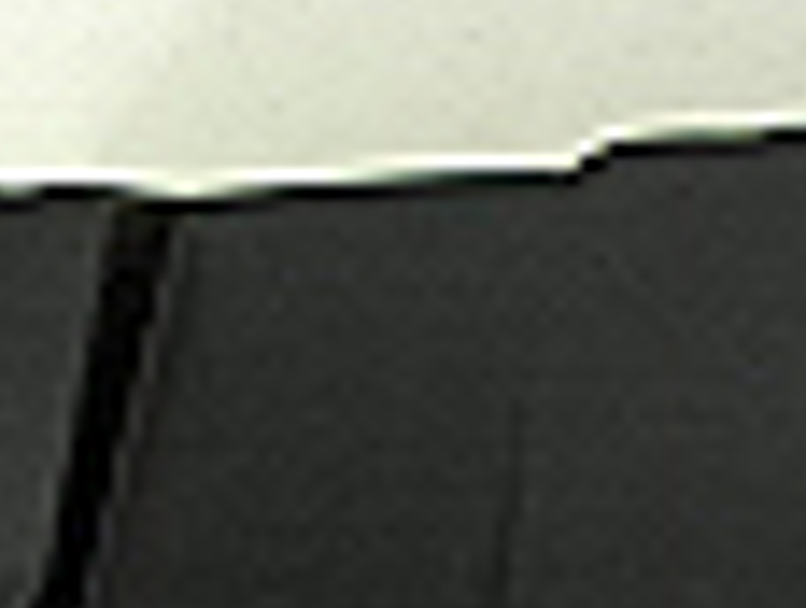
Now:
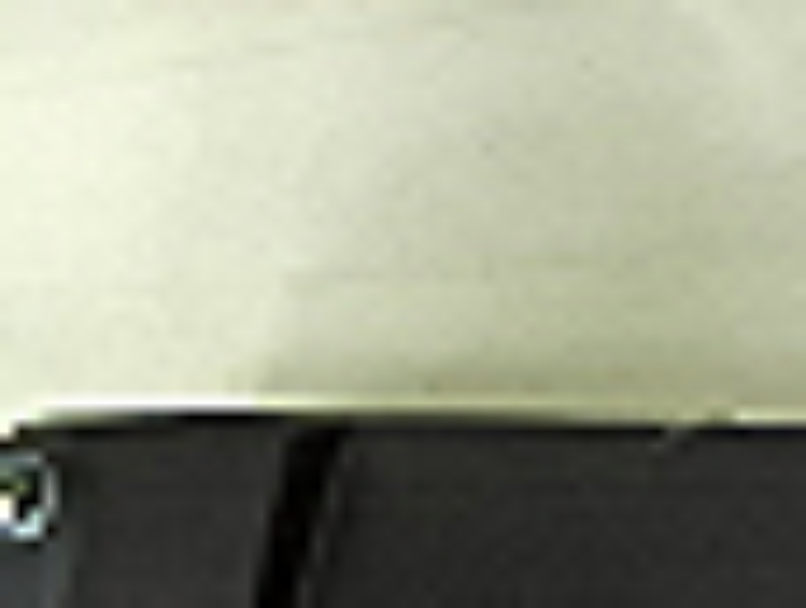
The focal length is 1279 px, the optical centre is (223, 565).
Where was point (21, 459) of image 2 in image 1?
out of view
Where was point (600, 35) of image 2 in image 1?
out of view
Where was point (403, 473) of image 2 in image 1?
[248, 254]
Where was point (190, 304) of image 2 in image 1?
out of view
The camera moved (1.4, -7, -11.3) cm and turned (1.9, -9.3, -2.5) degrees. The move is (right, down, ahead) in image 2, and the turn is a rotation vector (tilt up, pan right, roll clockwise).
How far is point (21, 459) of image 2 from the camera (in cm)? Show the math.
Match in image 1: out of view, so can't triangulate
Depth by eye ~ 76.3 cm
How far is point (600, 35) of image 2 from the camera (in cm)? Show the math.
Match in image 1: out of view, so can't triangulate
Depth by eye ~ 87.5 cm
